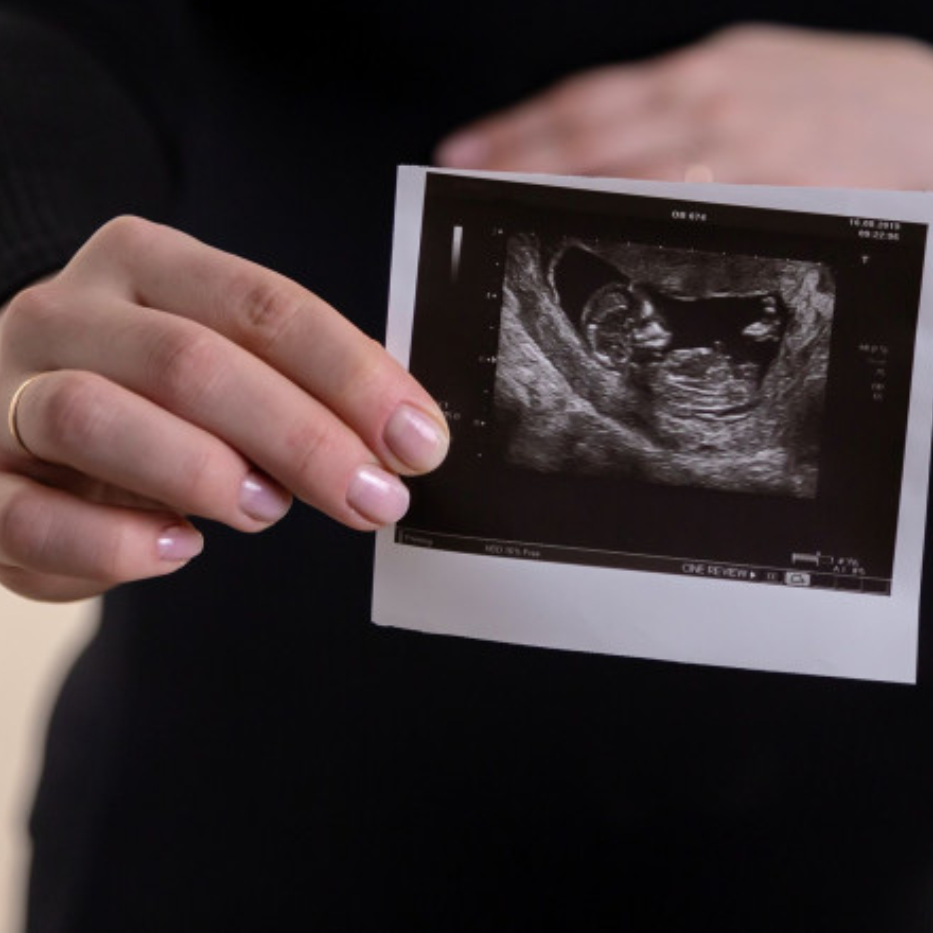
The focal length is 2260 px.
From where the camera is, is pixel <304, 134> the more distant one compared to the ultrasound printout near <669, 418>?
Yes.

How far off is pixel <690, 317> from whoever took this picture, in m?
Roughly 0.462 m.

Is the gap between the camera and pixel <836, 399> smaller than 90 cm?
Yes.

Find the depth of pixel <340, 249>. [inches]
21.2 in, roughly.

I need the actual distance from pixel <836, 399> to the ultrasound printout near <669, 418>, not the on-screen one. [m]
Roughly 0.035 m.

